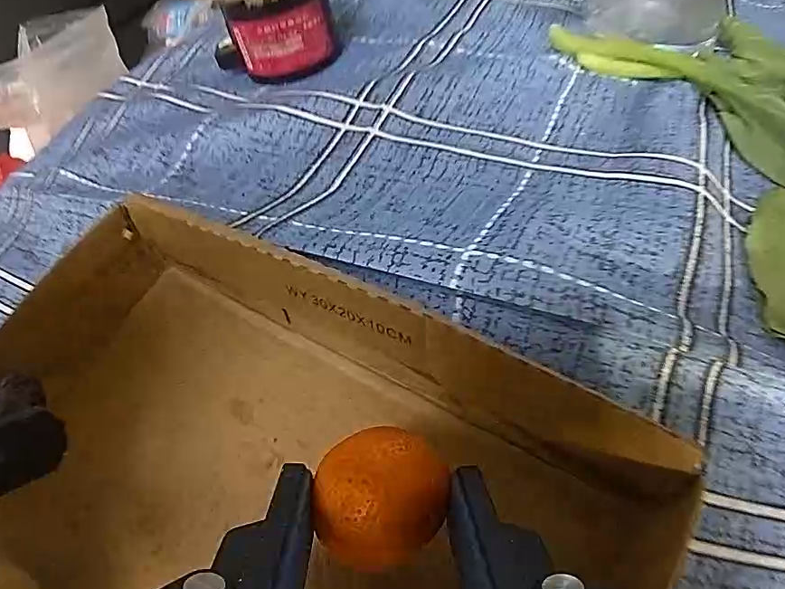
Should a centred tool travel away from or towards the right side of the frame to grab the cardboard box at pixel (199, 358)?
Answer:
away from
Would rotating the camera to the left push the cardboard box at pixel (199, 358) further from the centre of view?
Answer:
no
